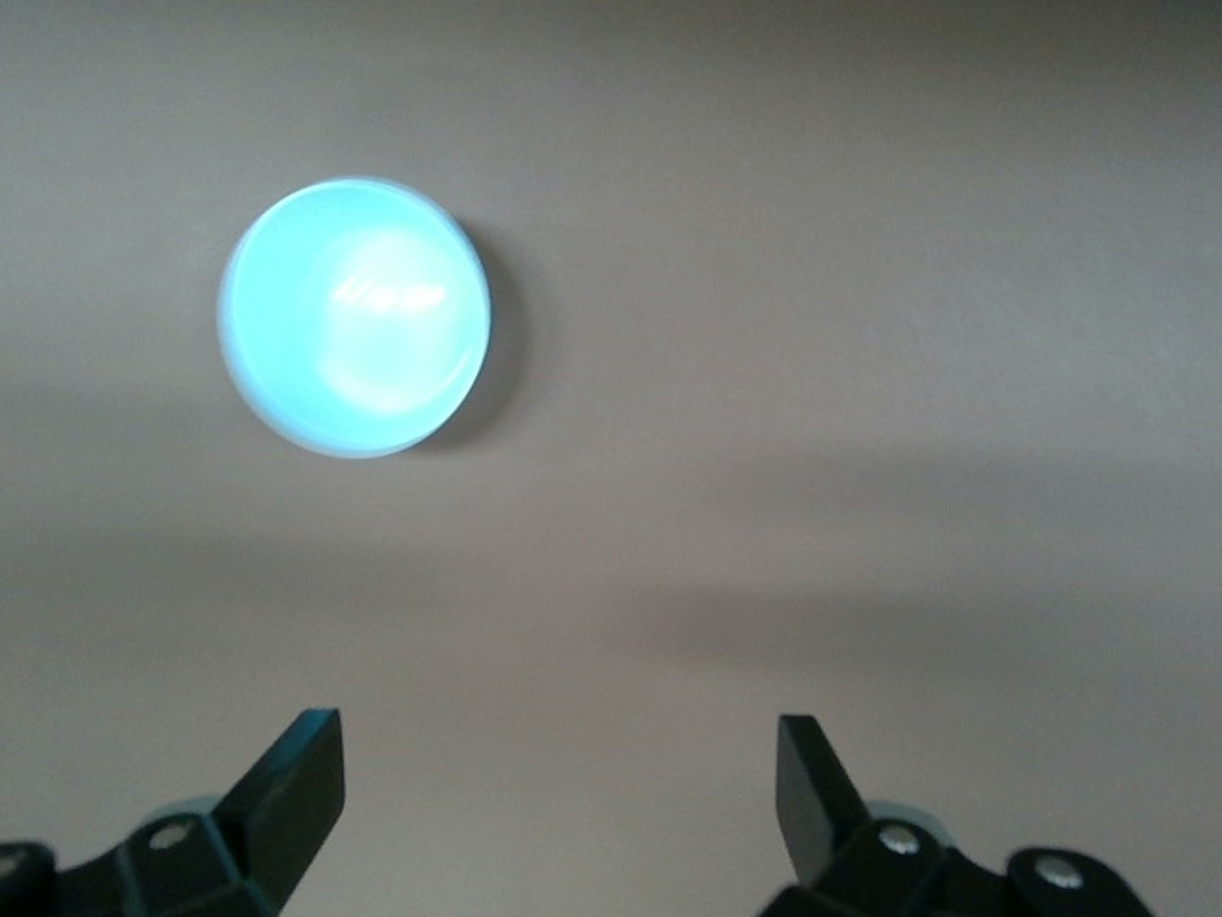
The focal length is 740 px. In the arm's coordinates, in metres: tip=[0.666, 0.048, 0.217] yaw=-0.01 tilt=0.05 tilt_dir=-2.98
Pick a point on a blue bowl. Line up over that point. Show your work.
Blue bowl: at (354, 316)
Spot straight below the gripper: (613, 525)
Offset right in the image ≈ -0.127 m
Offset up in the image ≈ 0.107 m
Image right, in the arm's axes = (cos(yaw), sin(yaw)) = (cos(-0.01), sin(-0.01)) = (1.000, -0.010)
Image up, in the arm's axes = (-sin(yaw), cos(yaw)) = (0.010, 1.000)
Move = offset right × image right + offset up × image up = -0.127 × (1.000, -0.010) + 0.107 × (0.010, 1.000) = (-0.126, 0.108) m
New position = tip + move = (0.666, 0.048) + (-0.126, 0.108) = (0.540, 0.156) m
Distance to move = √((-0.126)² + 0.108²) = 0.166 m
Already lined up (within 0.02 m)? 0.166 ≥ 0.02, so no
